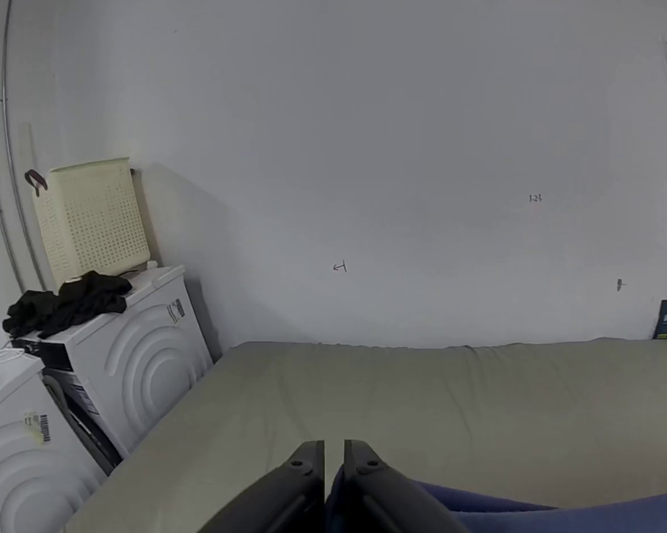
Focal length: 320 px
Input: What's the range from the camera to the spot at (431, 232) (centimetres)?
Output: 97.4 centimetres
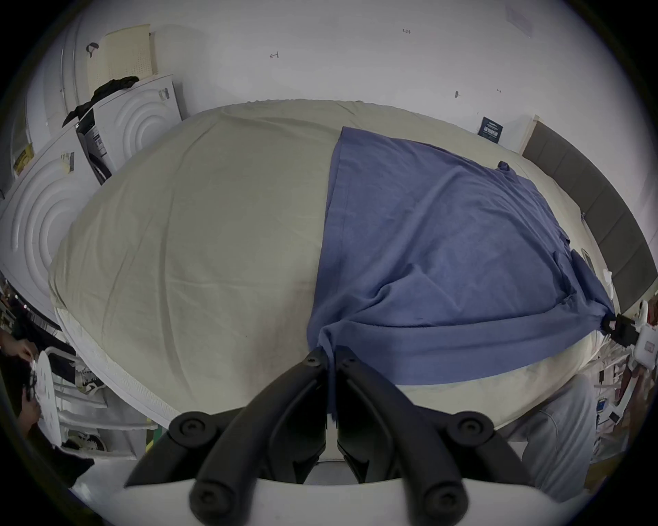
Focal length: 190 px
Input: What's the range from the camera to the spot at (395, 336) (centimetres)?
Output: 14.6 centimetres
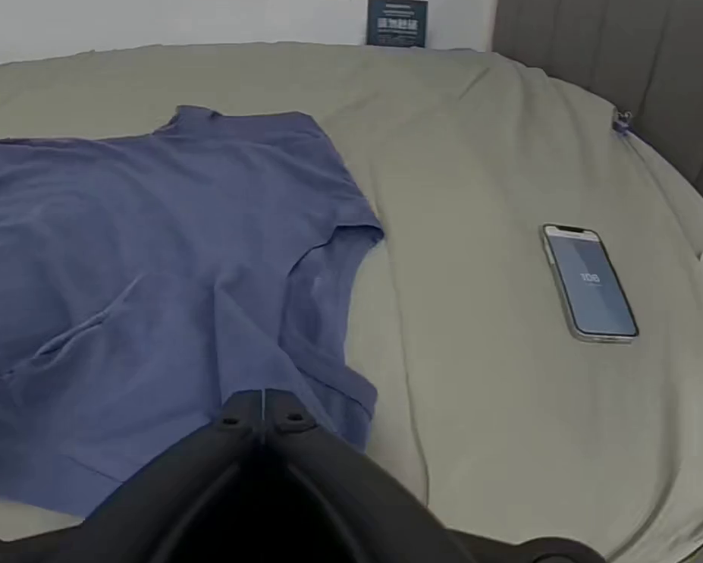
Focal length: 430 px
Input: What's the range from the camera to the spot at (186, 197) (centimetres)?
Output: 39.4 centimetres
